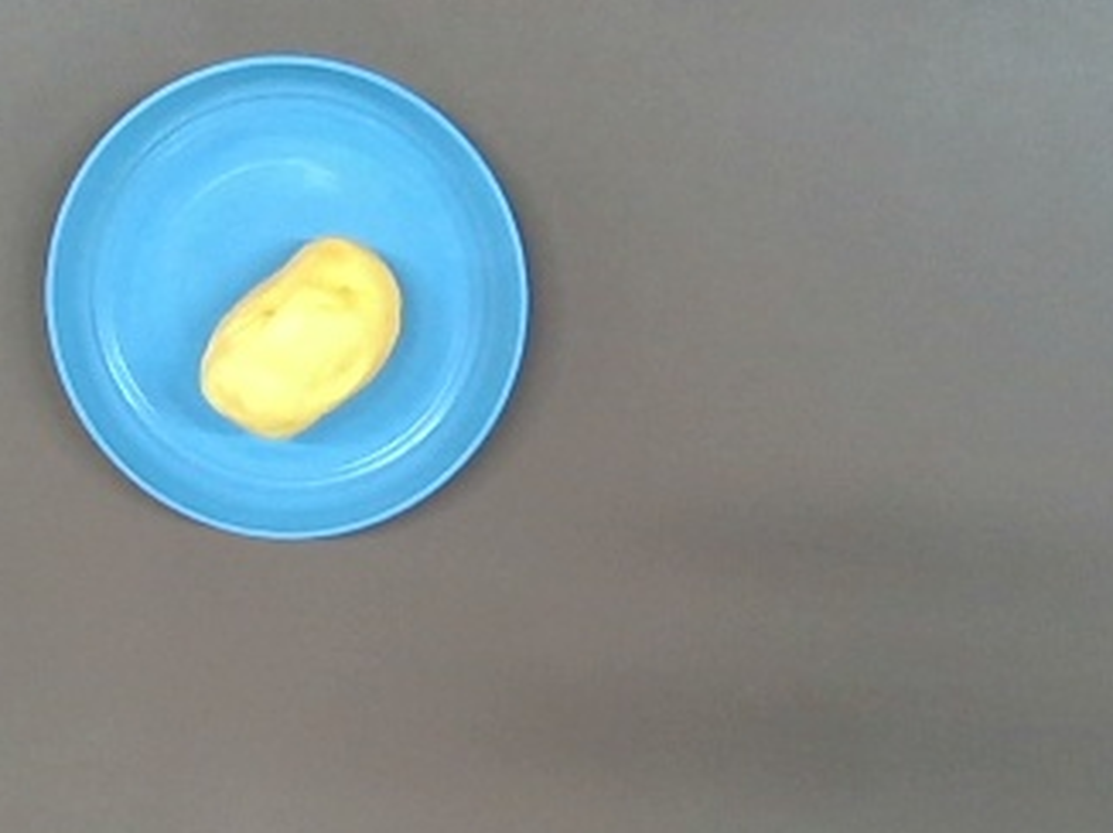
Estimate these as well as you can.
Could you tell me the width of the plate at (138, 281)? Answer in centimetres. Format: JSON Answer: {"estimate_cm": 19.9}
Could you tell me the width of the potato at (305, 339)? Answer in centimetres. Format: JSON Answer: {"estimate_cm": 5.7}
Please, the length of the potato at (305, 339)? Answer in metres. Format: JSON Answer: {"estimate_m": 0.088}
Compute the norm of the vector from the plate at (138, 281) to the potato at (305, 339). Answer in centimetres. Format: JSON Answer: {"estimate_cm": 8.8}
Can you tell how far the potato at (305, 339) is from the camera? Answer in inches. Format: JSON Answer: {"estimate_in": 20.5}
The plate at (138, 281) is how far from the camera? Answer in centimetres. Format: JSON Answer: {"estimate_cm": 56.0}
